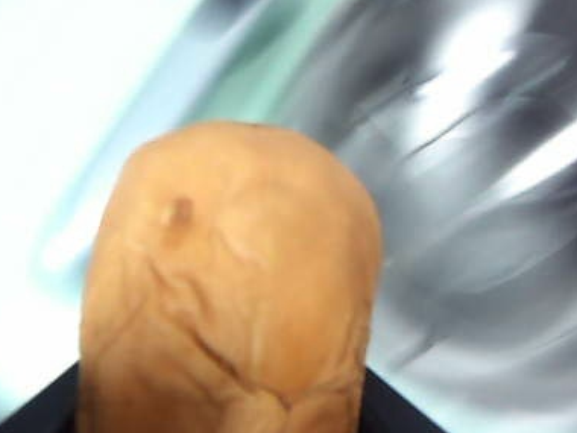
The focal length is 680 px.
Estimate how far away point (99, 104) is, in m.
0.279
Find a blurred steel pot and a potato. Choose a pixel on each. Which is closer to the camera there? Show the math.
Blurred steel pot: at (515, 186), depth ≈ 23.6 cm
Potato: at (227, 336), depth ≈ 9.3 cm
Comparison: 9.3 < 23.6
Closer to the camera: potato
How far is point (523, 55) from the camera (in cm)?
23.5
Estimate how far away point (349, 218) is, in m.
0.104
